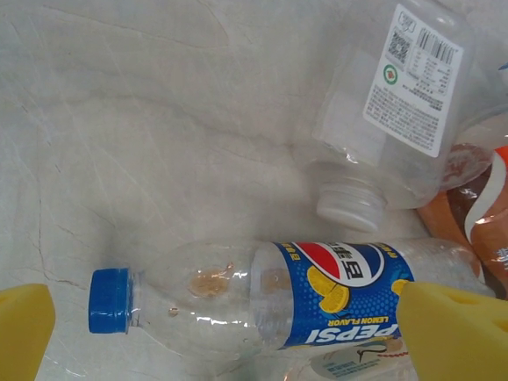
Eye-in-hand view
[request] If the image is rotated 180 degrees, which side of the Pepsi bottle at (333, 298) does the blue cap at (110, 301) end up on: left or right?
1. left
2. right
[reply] 2
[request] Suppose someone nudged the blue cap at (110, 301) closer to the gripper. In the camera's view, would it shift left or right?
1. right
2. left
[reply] 1
